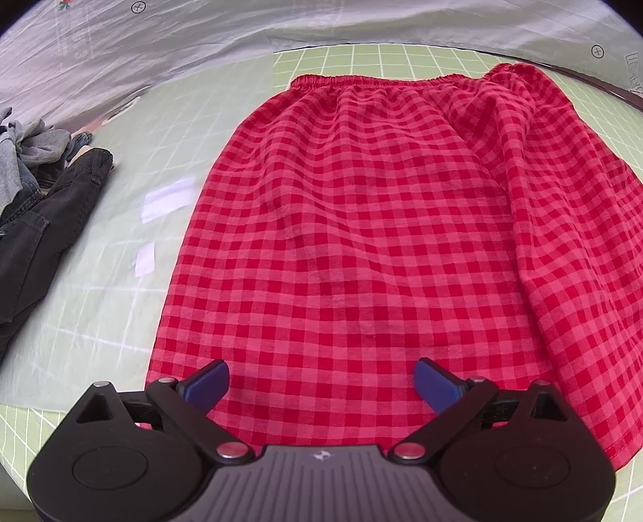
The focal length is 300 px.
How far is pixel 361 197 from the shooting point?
200 millimetres

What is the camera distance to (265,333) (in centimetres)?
16.5

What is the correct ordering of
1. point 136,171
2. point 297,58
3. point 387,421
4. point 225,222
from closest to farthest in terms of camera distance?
point 387,421 < point 225,222 < point 136,171 < point 297,58

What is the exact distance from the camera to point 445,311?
0.515 feet

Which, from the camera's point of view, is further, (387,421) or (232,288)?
(232,288)

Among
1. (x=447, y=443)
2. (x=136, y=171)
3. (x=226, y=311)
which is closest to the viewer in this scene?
(x=447, y=443)

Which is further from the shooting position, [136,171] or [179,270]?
[136,171]

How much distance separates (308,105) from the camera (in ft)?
0.77

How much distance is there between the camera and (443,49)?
31.1 centimetres

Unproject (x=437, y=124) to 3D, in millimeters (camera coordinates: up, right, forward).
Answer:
(139, 96, 206)

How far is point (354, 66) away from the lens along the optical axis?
0.995 ft

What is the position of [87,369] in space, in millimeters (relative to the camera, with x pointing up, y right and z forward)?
(-64, -193, 185)

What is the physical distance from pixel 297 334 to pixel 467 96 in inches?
9.60

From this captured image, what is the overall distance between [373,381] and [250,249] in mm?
112

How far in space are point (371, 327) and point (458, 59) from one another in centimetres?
40.8

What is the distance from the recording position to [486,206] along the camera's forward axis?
180 millimetres

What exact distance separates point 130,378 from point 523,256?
0.895 ft

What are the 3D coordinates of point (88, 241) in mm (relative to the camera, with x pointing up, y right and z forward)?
(55, -251, 248)

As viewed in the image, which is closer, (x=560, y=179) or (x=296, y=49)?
(x=560, y=179)

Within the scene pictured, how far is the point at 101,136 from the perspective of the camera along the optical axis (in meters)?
0.38

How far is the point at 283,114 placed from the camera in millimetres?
227

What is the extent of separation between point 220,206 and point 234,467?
0.19 metres

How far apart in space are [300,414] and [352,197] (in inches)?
5.68
